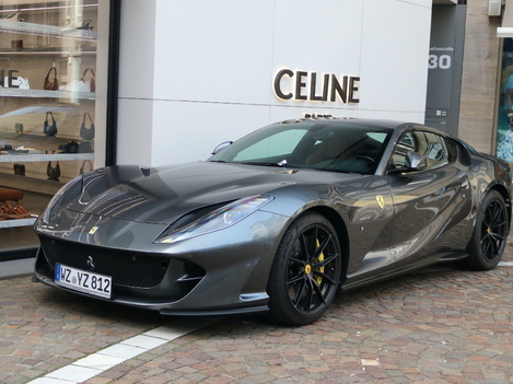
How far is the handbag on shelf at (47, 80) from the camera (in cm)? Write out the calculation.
Edge pixels: (52, 66), (51, 90)
Physical size ≈ 23.2 cm
Size in the image = sqrt((52 - 51)^2 + (90 - 66)^2) = 24 px
Focal length ≈ 770 px
Distance from the camera = focal length * physical size / size in the image = 770 * 23.2 / 24 = 744.3 cm
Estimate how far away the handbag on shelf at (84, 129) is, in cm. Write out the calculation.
Edge pixels: (87, 112), (86, 140)
Physical size ≈ 28.4 cm
Size in the image = sqrt((87 - 86)^2 + (140 - 112)^2) = 28 px
Distance from the camera = focal length * physical size / size in the image = 770 * 28.4 / 28 = 781.0 cm
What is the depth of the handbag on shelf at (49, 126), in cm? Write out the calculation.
Edge pixels: (50, 111), (50, 136)
Physical size ≈ 24.4 cm
Size in the image = 136 - 111 = 25 px
Distance from the camera = focal length * physical size / size in the image = 770 * 24.4 / 25 = 751.5 cm
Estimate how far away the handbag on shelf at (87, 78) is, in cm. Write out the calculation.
Edge pixels: (88, 68), (89, 92)
Physical size ≈ 24.3 cm
Size in the image = sqrt((89 - 88)^2 + (92 - 68)^2) = 24 px
Distance from the camera = focal length * physical size / size in the image = 770 * 24.3 / 24 = 779.6 cm
